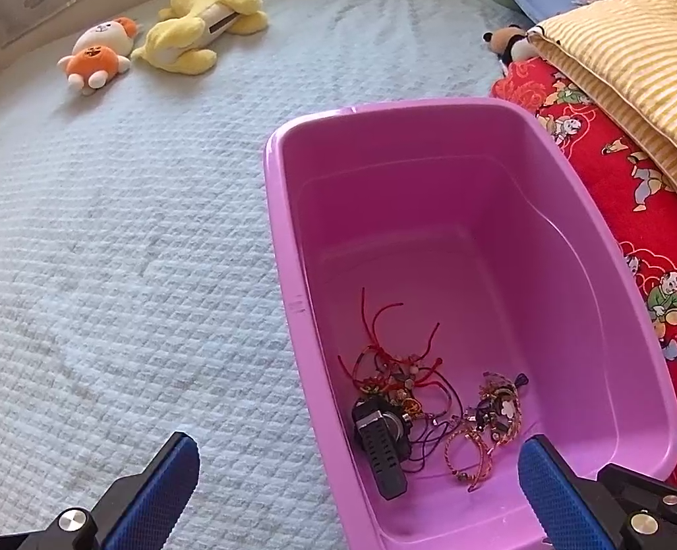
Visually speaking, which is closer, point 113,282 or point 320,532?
point 320,532

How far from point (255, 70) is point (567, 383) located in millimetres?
666

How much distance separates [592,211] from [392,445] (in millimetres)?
272

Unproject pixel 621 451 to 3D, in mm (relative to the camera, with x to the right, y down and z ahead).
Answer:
(233, 138, 248)

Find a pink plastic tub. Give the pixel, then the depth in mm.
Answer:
(287,253), 264 mm

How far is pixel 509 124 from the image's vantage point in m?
0.347

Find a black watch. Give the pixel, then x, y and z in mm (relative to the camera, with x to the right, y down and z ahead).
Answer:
[383, 444], at (39, 150, 337)

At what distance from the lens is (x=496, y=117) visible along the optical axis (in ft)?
1.135

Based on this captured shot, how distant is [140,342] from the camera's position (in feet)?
1.387

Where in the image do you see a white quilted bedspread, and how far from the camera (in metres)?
(63, 279), 0.467 metres

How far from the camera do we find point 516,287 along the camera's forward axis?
0.414 m

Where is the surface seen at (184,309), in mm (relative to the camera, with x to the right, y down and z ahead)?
(-178, 37, 442)

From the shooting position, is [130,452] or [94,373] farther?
[94,373]

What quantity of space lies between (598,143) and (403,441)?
0.357 metres

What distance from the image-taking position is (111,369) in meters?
0.409

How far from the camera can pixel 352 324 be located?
0.434m

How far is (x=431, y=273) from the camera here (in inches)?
18.28

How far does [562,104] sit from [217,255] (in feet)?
1.438

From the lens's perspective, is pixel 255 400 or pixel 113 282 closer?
pixel 255 400

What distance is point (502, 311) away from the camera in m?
0.439
